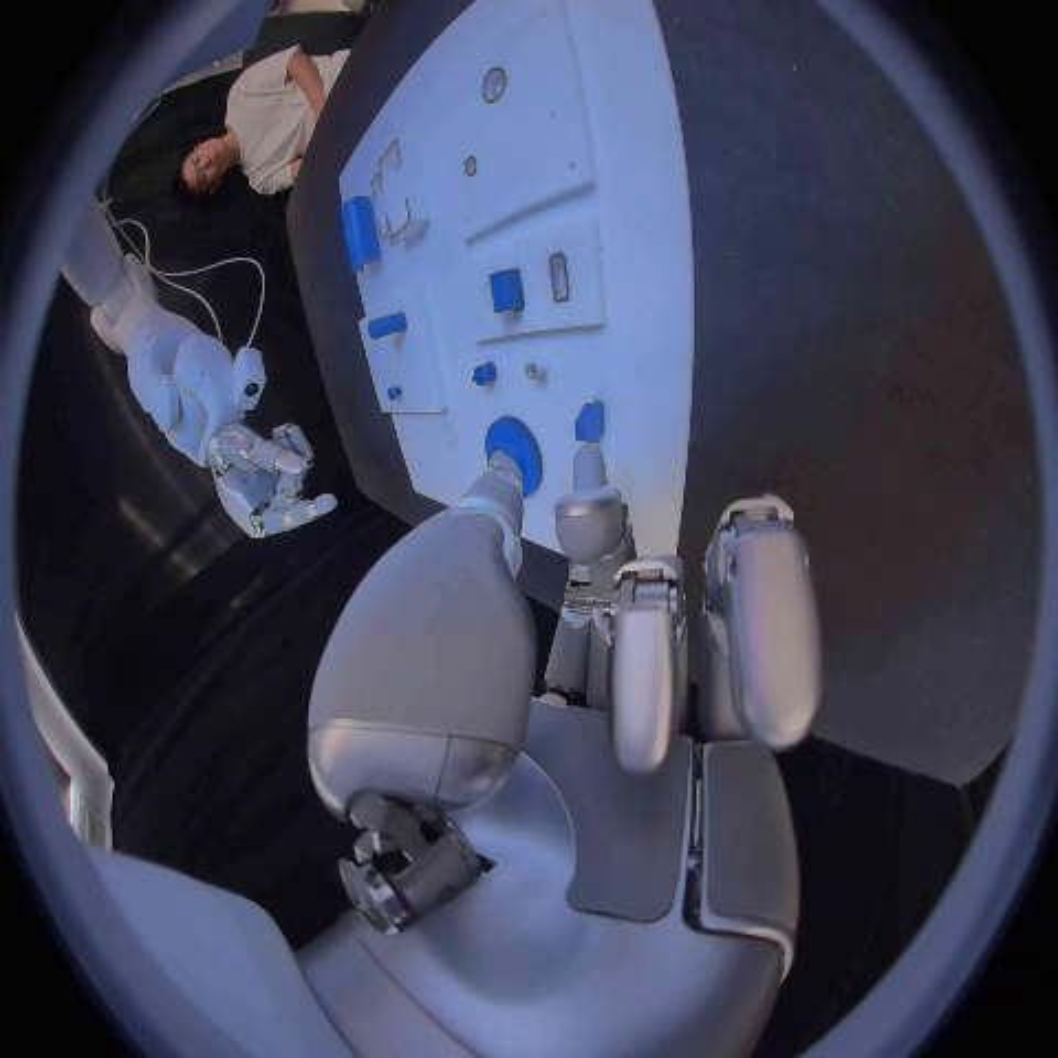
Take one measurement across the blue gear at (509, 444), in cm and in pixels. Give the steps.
Real span: about 5.7 cm
Edge pixels: (490, 425), (540, 475)
Apparent span = sqrt((540 - 490)^2 + (475 - 425)^2) = 71 px
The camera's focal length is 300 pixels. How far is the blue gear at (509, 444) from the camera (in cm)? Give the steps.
Distance from the camera = focal length * real span / apparent span = 300 * 5.7 / 71 = 24.1 cm
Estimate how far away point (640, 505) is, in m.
0.210
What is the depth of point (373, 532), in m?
1.004
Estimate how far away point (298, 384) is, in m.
0.710
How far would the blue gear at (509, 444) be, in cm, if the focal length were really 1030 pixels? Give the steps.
Distance from the camera = focal length * real span / apparent span = 1030 * 5.7 / 71 = 82.7 cm
